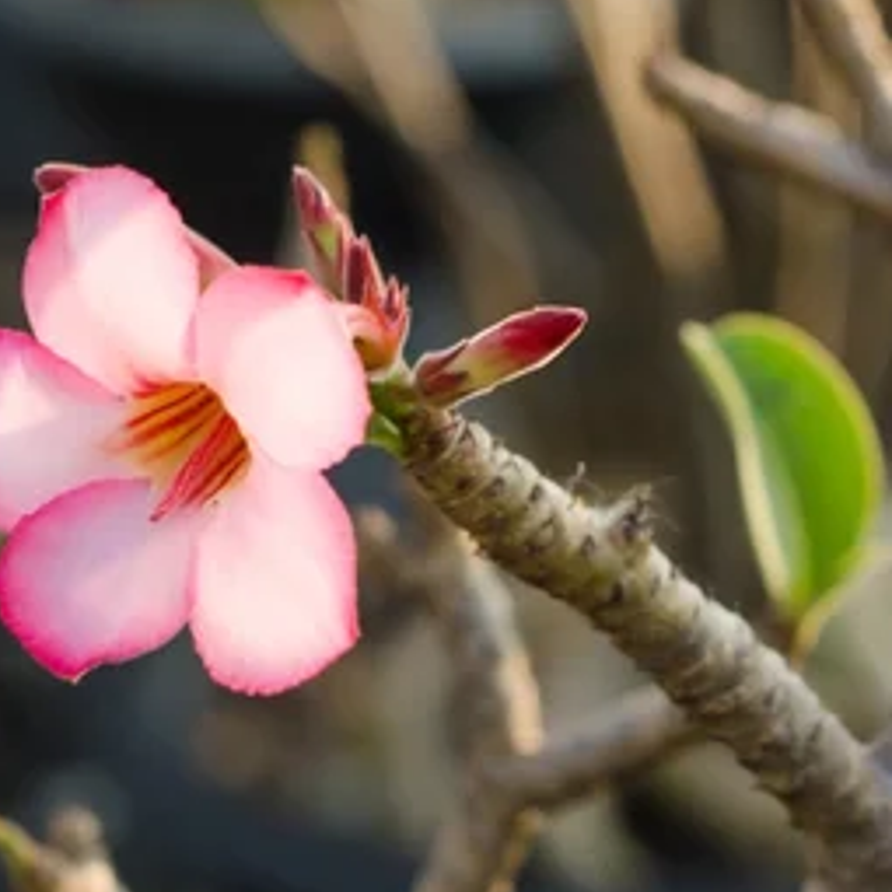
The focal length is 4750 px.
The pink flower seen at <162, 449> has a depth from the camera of 51 cm.
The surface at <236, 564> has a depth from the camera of 50 cm.
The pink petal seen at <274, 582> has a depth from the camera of 49 cm.
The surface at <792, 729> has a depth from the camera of 53 cm.
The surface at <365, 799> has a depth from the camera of 131 cm.
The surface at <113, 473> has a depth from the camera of 51 cm.
